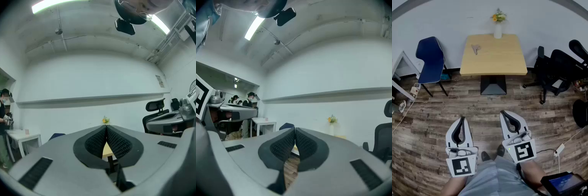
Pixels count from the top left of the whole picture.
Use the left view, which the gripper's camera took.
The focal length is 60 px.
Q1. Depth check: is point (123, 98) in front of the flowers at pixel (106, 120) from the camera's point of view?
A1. no

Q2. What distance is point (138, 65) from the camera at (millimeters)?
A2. Close to 1840 millimeters.

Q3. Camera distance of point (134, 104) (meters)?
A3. About 1.486 meters from the camera.

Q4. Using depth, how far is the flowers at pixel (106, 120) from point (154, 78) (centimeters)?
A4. Looks like 271.3 centimeters.

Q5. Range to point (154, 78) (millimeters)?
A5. 1748 millimeters or so.

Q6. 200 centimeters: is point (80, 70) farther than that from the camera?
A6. no

